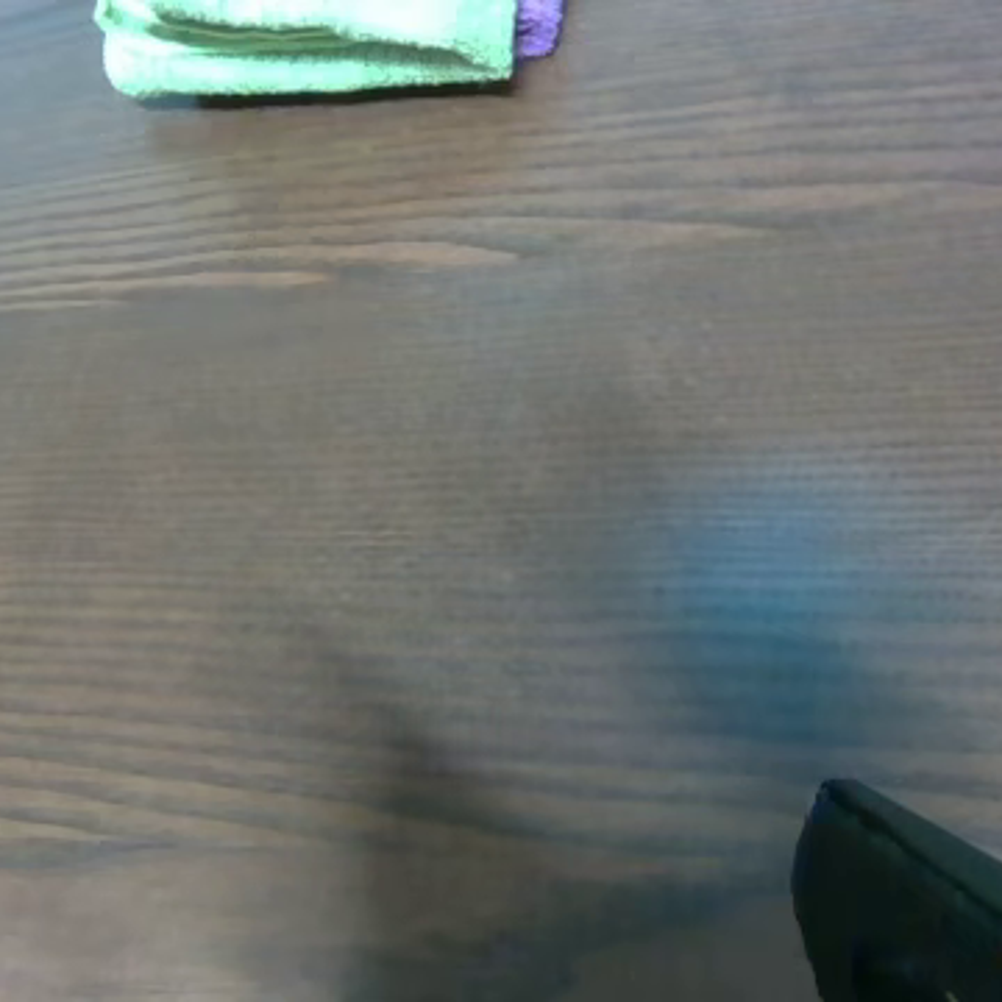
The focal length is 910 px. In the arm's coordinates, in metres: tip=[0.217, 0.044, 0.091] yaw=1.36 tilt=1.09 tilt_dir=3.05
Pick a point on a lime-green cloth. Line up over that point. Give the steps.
Lime-green cloth: pixel (190, 45)
Going straight down, the gripper lands at: (477, 968)
Error right in the picture ≈ -0.087 m
Error up in the picture ≈ 0.313 m
Picture right, in the arm's axes = (cos(yaw), sin(yaw)) = (cos(1.36), sin(1.36)) = (0.209, 0.978)
Picture up, in the arm's axes = (-sin(yaw), cos(yaw)) = (-0.978, 0.209)
Move = error right × picture right + error up × picture up = -0.087 × (0.209, 0.978) + 0.313 × (-0.978, 0.209) = (-0.324, -0.020) m
Target = tip + move = (0.217, 0.044) + (-0.324, -0.020) = (-0.107, 0.024) m
Distance to move = √((-0.324)² + (-0.020)²) = 0.325 m
Lined up before moving (within 0.02 m)? 0.325 ≥ 0.02, so no
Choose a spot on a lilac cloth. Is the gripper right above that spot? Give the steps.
Lilac cloth: pixel (544, 45)
Going straight down, the gripper lands at: (477, 968)
Error right in the picture ≈ 0.044 m
Error up in the picture ≈ 0.310 m
Picture right, in the arm's axes = (cos(yaw), sin(yaw)) = (cos(1.36), sin(1.36)) = (0.209, 0.978)
Picture up, in the arm's axes = (-sin(yaw), cos(yaw)) = (-0.978, 0.209)
Move = error right × picture right + error up × picture up = 0.044 × (0.209, 0.978) + 0.310 × (-0.978, 0.209) = (-0.294, 0.108) m
Target = tip + move = (0.217, 0.044) + (-0.294, 0.108) = (-0.077, 0.152) m
Distance to move = √((-0.294)² + 0.108²) = 0.313 m
Lined up (within 0.02 m)? 0.313 ≥ 0.02, so no
